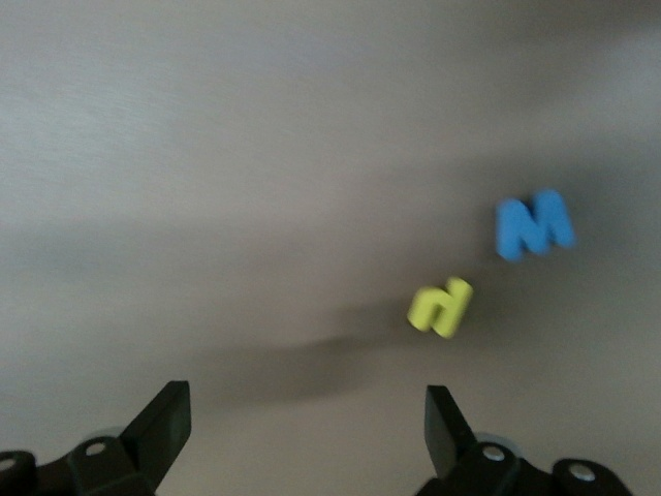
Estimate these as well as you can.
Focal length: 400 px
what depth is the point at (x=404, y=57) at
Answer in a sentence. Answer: The point at (x=404, y=57) sits about 19.6 cm away.
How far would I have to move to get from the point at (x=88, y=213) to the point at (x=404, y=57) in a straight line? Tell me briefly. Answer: Approximately 18.0 cm.
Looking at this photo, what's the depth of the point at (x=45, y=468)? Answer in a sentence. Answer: It's about 10.3 cm away.
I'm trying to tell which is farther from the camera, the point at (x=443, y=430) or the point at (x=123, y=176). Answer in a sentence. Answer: The farther one is the point at (x=123, y=176).
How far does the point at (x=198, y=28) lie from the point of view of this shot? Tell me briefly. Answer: Looks like 18.8 cm.
